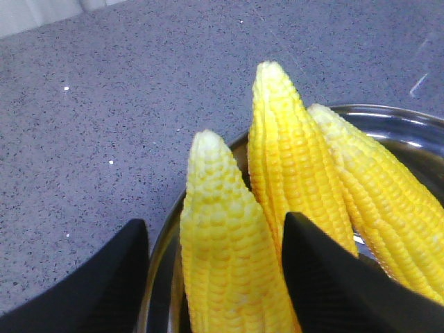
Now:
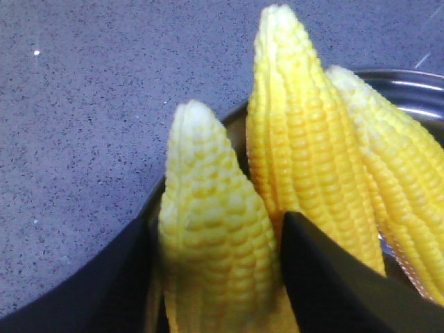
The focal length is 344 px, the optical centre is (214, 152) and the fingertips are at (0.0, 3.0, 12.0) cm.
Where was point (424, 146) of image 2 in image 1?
[387, 165]
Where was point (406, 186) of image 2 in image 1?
[374, 197]
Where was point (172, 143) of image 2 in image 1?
[190, 161]
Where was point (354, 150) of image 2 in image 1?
[330, 168]
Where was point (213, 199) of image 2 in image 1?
[218, 205]
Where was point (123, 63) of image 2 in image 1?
[142, 96]
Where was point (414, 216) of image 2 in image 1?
[383, 221]
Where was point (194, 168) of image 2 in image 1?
[205, 181]
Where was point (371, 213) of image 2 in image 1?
[346, 217]
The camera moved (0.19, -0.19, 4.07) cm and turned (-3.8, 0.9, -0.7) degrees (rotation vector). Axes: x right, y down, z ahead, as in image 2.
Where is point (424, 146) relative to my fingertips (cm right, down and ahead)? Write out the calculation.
Same point in image 1: (387, 165)
Lens distortion: small
Without the rotation = (387, 165) rotated by (3.8, -0.9, 0.7) degrees = (380, 144)
Disparity in x = 380 - 424 = -44 px
Pixels from centre = 380 - 214 = 166 px
Depth = (focal length × move right - pixels from centre × move ahead) / disparity = (344 × 0.19 - 166 × 4.07) / (-44) = (65.36 - 675.62) / (-44) = -610.26 / (-44) = 13.9 cm
Right of the camera = (x - centre x) × depth / focal length = (424 - 214) × 13.9 / 344 = 8.5 cm
Down from the camera = (y - centre y) × depth / focal length = (146 - 152) × 13.9 / 344 = -0.2 cm
From the fingertips = (right, down, depth) - fingertips = (8.5, -0.2, 13.9) - (0.0, 3.0, 12.0) = (8.5, -3.2, 1.9) cm
Would the fingertips close on that exact spot? no
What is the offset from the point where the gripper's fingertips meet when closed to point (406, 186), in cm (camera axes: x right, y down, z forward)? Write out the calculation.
Same point in image 1: (374, 197)
Lens distortion: small
Without the rotation = (374, 197) rotated by (3.8, -0.9, 0.7) degrees = (366, 176)
Disparity in x = 366 - 406 = -40 px
Pixels from centre = 366 - 214 = 152 px
Depth = (focal length × move right - pixels from centre × move ahead) / disparity = (344 × 0.19 - 152 × 4.07) / (-40) = (65.36 - 618.64) / (-40) = -553.28 / (-40) = 13.8 cm
Right of the camera = (x - centre x) × depth / focal length = (406 - 214) × 13.8 / 344 = 7.7 cm
Down from the camera = (y - centre y) × depth / focal length = (186 - 152) × 13.8 / 344 = 1.4 cm
From the fingertips = (right, down, depth) - fingertips = (7.7, 1.4, 13.8) - (0.0, 3.0, 12.0) = (7.7, -1.6, 1.8) cm
Would the fingertips close on that exact spot? no
